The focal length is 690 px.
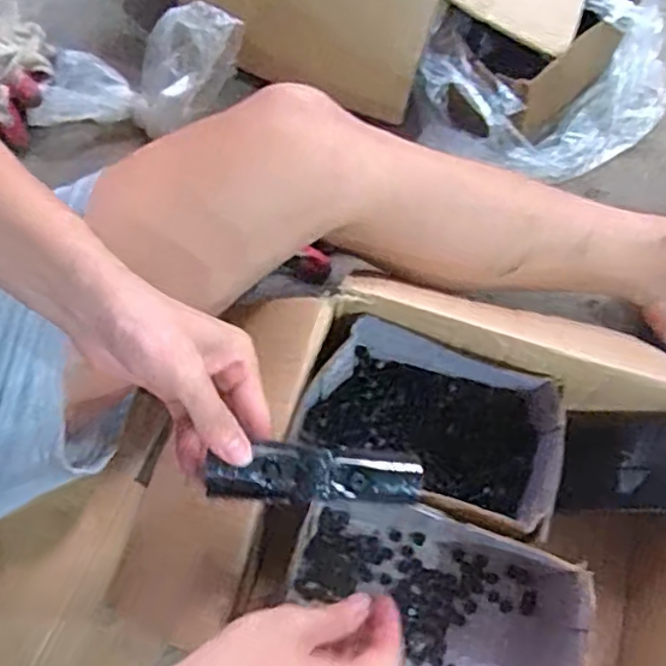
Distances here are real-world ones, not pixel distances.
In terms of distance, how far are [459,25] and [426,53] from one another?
0.045 metres

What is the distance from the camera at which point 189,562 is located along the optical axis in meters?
0.598

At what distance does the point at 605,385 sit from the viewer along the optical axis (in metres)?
0.553

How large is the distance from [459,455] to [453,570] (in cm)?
9.6

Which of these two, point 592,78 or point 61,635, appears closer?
point 61,635

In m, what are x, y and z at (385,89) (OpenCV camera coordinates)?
(0.055, -0.257, 0.734)

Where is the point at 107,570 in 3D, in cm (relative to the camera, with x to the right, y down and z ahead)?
(-19.2, 20.2, 59.0)

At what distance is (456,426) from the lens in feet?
1.961

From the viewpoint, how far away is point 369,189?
54.7 centimetres

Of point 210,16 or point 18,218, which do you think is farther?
point 210,16

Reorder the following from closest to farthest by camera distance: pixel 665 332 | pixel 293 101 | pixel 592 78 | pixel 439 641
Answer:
pixel 293 101, pixel 439 641, pixel 665 332, pixel 592 78

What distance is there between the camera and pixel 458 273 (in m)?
0.600

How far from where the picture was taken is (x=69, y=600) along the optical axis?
57.4 cm

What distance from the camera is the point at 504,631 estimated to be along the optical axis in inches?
22.28

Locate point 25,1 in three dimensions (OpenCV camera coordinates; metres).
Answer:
(-0.360, -0.388, 0.813)

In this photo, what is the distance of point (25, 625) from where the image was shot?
0.557 m

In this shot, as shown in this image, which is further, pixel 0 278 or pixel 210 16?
pixel 210 16

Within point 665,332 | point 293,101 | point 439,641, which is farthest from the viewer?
point 665,332

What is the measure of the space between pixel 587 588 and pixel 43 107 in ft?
2.185

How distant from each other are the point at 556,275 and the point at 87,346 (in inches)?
15.91

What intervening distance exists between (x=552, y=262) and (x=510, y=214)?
0.058 meters

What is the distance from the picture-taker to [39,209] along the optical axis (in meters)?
0.397

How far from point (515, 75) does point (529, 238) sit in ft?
0.651
